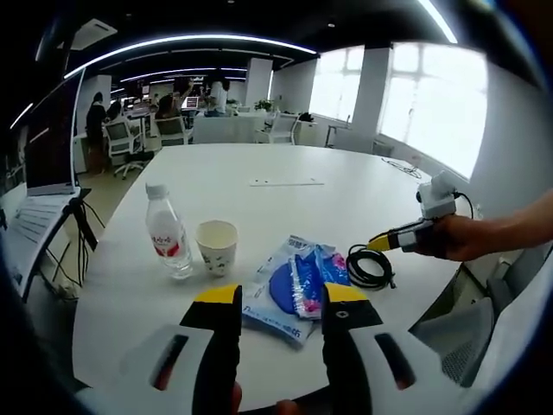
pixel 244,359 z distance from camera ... 17.4 cm
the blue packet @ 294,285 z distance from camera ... 27.9 cm
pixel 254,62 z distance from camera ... 468.1 cm
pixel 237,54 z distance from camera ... 424.9 cm
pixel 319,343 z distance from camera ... 20.6 cm
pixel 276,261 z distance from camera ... 32.5 cm
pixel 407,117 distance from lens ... 202.9 cm
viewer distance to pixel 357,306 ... 8.2 cm
